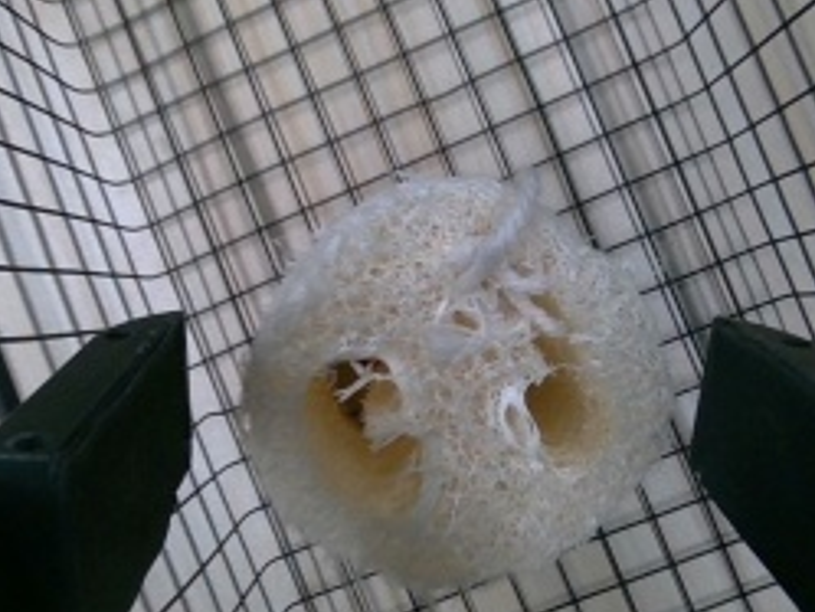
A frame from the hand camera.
Prompt: How far into the scene is the loofah, counting from the camera? Give it in centimeters. Roughly is fine.
Response: 10 centimeters

Prompt: How wide should I open the fingers to get around the loofah? Give it in centimeters. Roughly is fine.
Response: 6 centimeters

